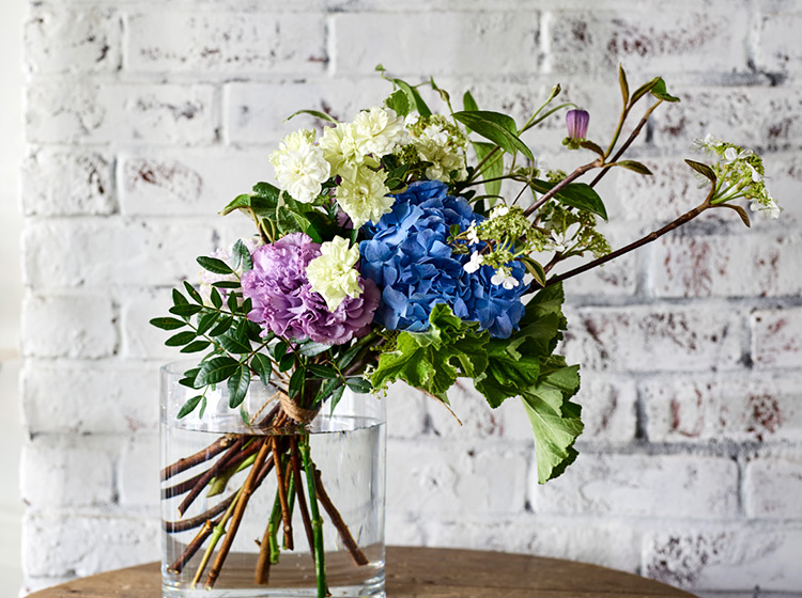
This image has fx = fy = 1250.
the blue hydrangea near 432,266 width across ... 13.0 centimetres
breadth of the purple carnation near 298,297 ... 9.9 centimetres
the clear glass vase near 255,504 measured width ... 17.6 centimetres
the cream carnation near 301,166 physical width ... 5.3 centimetres
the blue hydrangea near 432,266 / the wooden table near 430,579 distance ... 41.1 centimetres
